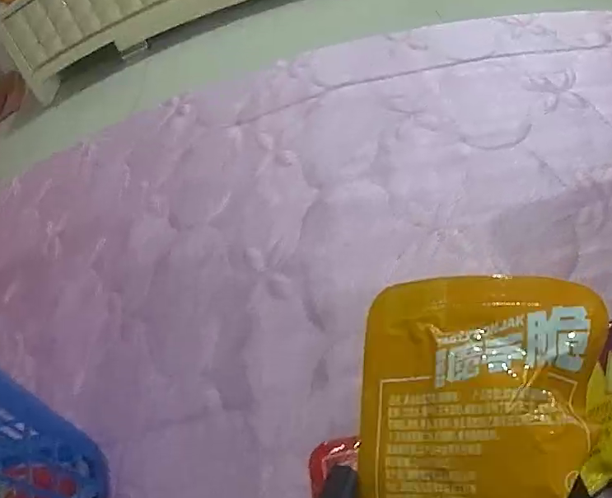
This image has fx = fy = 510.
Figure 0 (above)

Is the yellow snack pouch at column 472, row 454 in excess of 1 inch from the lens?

yep

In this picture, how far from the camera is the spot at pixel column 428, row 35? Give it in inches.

10.7

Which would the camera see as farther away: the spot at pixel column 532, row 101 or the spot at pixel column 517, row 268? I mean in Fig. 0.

spot at pixel column 532, row 101

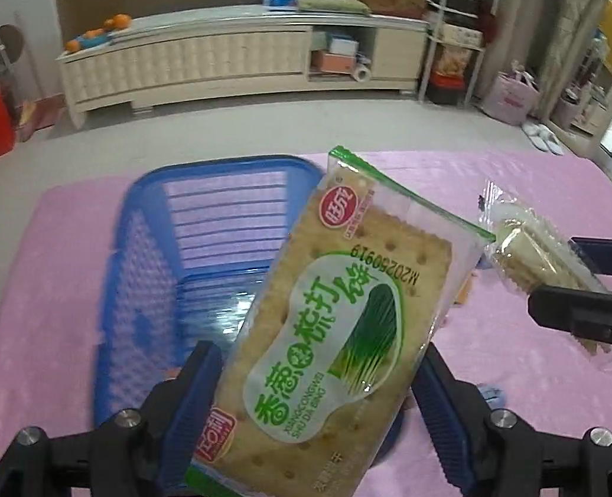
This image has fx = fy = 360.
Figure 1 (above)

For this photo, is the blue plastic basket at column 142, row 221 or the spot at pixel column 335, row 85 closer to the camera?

blue plastic basket at column 142, row 221

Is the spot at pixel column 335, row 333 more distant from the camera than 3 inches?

yep

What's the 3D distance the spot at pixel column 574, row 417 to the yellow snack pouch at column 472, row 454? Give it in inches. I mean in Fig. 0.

0.9

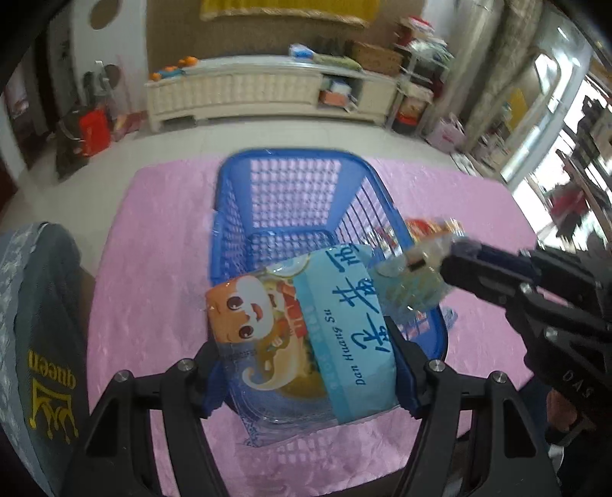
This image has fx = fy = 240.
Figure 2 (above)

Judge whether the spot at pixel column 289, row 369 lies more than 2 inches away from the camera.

yep

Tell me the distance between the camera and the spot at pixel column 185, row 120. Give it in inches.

49.8

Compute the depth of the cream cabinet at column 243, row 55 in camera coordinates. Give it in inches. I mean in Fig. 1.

54.4

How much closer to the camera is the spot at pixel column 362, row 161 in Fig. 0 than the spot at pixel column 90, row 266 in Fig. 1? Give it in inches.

6.1

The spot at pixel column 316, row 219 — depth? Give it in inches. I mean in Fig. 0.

8.3

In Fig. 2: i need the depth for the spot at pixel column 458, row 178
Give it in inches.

22.4

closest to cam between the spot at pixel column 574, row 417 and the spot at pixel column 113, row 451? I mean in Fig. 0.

spot at pixel column 574, row 417

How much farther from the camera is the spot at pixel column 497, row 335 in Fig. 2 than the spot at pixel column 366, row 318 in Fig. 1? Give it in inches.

8.5

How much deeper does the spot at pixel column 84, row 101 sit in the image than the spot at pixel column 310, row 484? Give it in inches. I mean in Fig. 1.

47.9

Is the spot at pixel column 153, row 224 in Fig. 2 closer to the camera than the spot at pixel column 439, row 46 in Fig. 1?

yep

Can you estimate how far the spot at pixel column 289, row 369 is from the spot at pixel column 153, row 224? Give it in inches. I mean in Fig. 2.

14.7

